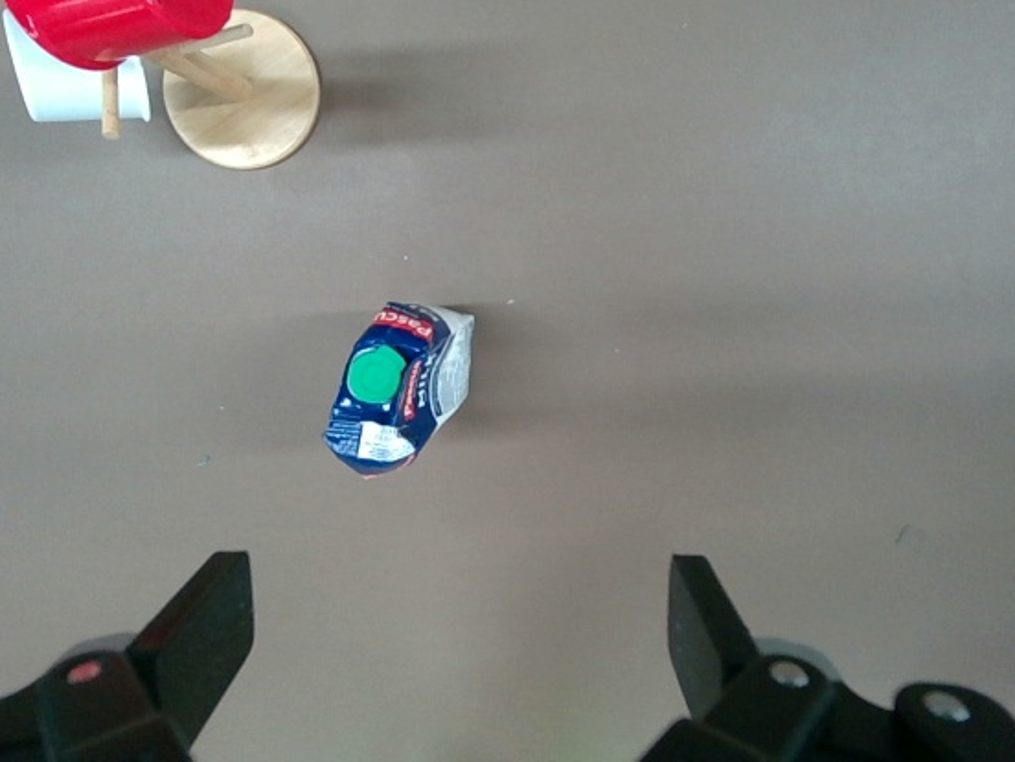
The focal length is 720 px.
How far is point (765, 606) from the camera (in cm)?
64.8
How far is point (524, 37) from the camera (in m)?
0.58
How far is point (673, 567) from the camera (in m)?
0.15
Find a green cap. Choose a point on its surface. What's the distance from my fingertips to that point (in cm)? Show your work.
Where the fingertips would meet: pixel (461, 597), depth: about 16.4 cm
Green cap: pixel (376, 370), depth: about 42.4 cm
Forward = object depth - fingertip depth = 42.4 - 16.4 = 26.0 cm
Right of the fingertips: about -6.7 cm
Down from the fingertips: about -3.7 cm
Straight-line distance = sqrt(forward^2 + right^2 + down^2) = sqrt(26.0^2 + (-6.7)^2 + (-3.7)^2) = 27.1 cm
